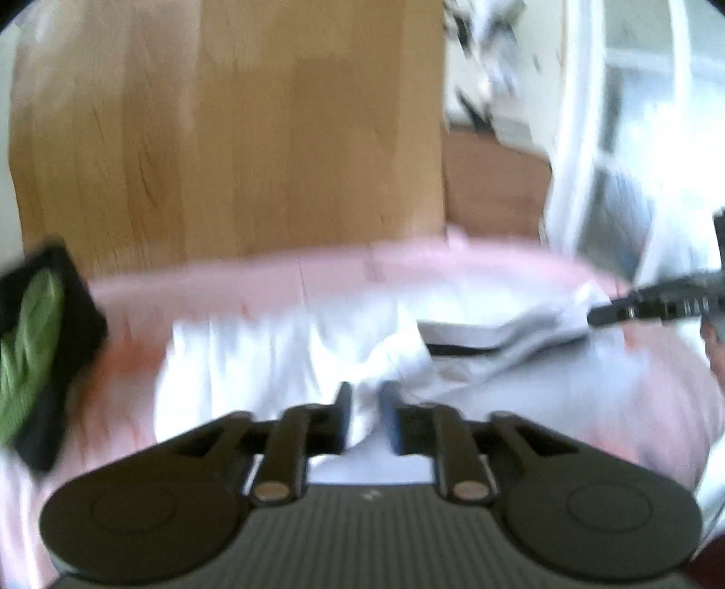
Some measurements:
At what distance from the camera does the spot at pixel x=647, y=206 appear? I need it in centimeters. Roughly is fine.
54 centimeters
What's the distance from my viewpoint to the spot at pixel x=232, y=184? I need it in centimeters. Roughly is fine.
44 centimeters
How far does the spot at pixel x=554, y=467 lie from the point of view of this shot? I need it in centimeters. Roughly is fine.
6 centimeters
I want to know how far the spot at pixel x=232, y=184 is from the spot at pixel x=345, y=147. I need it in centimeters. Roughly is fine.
18 centimeters
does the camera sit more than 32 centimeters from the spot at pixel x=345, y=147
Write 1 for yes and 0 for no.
1
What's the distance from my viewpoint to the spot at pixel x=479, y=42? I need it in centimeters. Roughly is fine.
48 centimeters
